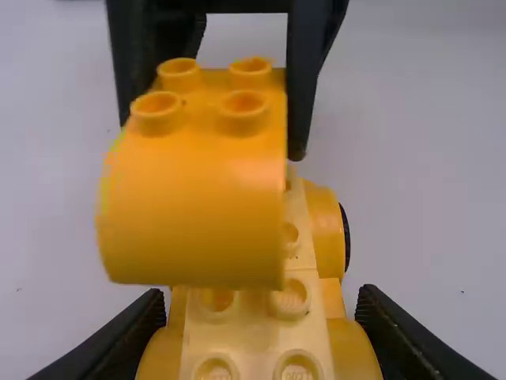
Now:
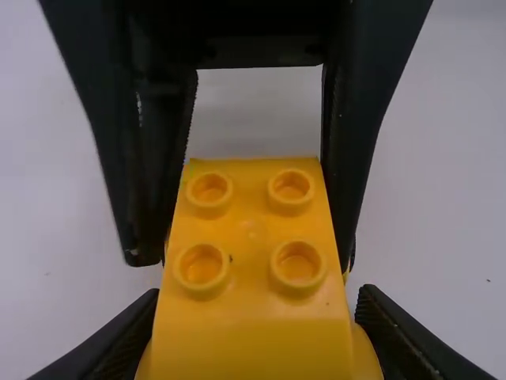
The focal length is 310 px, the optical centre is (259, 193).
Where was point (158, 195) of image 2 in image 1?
moved
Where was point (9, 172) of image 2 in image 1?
out of view
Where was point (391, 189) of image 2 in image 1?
[371, 202]
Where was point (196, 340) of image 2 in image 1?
moved
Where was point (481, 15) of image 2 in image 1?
[461, 33]
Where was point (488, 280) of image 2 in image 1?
[464, 292]
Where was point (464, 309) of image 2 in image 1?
[440, 322]
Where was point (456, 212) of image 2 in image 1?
[434, 225]
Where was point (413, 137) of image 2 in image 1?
[394, 151]
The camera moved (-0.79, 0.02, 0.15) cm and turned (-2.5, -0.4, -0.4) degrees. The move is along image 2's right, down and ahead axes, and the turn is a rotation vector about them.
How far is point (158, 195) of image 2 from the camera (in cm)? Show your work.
Match in image 1: it moved, so can't triangulate
Depth by eye ≈ 8.0 cm
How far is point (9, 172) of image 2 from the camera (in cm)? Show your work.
Match in image 1: out of view, so can't triangulate
Depth by eye ≈ 14.7 cm
